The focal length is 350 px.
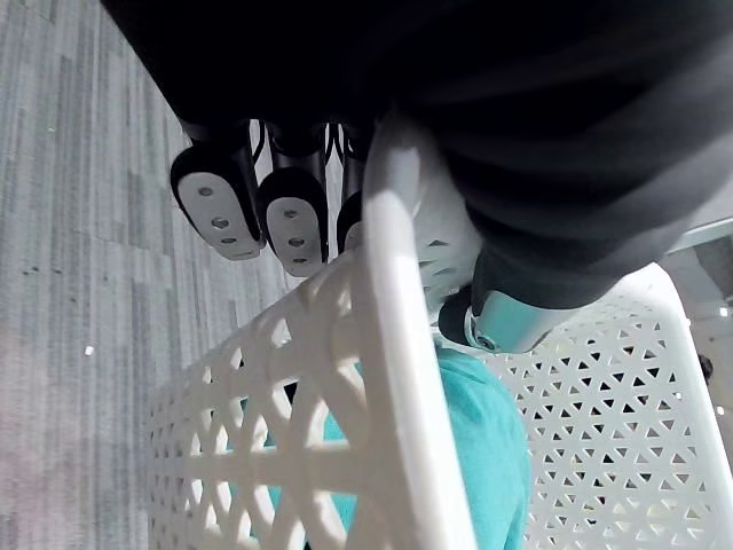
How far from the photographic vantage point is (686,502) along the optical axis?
0.177 metres

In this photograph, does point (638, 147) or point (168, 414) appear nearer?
point (638, 147)

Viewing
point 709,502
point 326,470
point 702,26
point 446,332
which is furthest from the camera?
point 709,502

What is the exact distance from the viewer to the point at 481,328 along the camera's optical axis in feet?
0.350

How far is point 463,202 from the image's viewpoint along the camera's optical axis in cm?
7.2

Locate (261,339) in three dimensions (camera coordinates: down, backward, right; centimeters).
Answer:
(1.5, -9.6, -3.1)

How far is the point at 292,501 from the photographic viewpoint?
80mm

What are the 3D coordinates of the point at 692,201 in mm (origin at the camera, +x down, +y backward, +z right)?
(-14, -58, 53)

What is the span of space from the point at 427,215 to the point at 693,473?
217 mm

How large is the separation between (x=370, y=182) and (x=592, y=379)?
20.8 cm

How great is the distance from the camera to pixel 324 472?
0.229 ft

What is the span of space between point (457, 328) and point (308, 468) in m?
0.067

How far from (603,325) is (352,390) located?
7.67 inches

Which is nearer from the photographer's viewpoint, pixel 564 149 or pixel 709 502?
pixel 564 149

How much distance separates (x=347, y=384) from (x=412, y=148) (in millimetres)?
45

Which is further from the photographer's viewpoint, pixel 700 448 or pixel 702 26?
pixel 700 448

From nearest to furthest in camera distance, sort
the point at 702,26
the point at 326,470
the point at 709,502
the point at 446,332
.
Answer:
1. the point at 702,26
2. the point at 326,470
3. the point at 446,332
4. the point at 709,502

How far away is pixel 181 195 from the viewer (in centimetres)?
9.3

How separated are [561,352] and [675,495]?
0.088 m

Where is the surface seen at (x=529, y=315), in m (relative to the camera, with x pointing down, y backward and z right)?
(0.007, -0.089, 0.040)

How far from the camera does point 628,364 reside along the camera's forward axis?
7.73 inches

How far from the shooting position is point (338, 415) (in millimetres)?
68

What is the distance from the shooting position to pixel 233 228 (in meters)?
0.108
